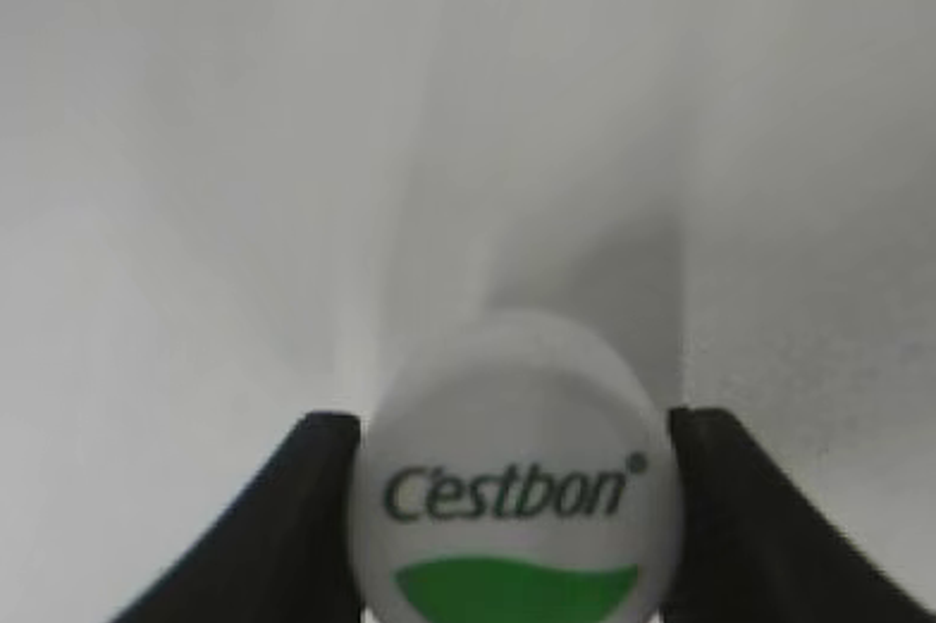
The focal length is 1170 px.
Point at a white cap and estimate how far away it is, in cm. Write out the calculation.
Pixel: (514, 509)
Edges: (365, 597), (660, 416)
Apparent size = √((660 − 365)² + (597 − 416)²) = 346 px
True size ≈ 2.9 cm
Distance from the camera = focal length × true size / apparent size = 1170 × 2.9 / 346 = 9.8 cm
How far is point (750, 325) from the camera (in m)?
0.12
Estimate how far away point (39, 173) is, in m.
0.13
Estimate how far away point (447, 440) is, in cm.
9.6
